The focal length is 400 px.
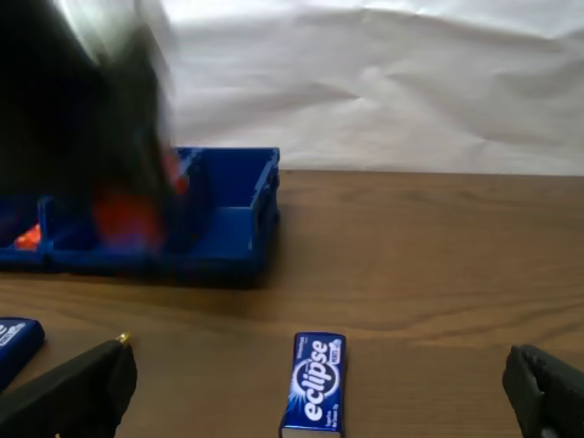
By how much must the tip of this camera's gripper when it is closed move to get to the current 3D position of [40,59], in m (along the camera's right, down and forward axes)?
(-0.103, -0.092, 0.061)

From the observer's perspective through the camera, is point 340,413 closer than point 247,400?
Yes

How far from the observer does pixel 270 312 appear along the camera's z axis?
0.356 m

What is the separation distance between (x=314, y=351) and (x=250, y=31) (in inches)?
16.57

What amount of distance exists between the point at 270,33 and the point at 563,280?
44.6 centimetres

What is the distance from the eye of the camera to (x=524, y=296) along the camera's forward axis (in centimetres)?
35.5

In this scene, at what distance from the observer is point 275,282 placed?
1.284 ft

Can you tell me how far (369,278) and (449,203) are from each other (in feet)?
0.660

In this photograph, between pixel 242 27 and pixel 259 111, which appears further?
pixel 259 111

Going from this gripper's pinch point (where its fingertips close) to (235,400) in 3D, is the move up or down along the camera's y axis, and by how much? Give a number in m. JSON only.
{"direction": "down", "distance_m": 0.095}

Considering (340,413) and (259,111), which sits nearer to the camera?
(340,413)

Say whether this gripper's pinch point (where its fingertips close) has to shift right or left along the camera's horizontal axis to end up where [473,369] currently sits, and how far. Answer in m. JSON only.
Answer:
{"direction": "right", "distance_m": 0.129}

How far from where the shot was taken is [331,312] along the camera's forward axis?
0.351m

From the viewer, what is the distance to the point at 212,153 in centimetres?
48.7

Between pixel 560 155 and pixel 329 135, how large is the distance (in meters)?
0.345

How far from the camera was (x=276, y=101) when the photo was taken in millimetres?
565

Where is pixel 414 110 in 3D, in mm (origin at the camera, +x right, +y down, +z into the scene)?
(172, -153, 547)

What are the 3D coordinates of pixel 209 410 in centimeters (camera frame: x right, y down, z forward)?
(-5.5, 13.0, 27.4)

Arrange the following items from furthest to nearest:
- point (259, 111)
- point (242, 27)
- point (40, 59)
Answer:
point (259, 111) > point (242, 27) > point (40, 59)

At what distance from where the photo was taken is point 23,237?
429 millimetres

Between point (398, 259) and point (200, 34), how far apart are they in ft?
1.267

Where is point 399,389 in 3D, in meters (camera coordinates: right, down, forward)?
(0.077, 0.122, 0.278)

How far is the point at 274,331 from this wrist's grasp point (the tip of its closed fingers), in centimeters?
24.5

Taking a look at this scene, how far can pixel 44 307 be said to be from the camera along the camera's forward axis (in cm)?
37.6

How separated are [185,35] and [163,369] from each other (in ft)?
1.390

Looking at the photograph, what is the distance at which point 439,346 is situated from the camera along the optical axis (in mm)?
310

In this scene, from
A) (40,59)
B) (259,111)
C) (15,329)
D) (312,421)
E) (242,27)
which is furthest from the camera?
(259,111)
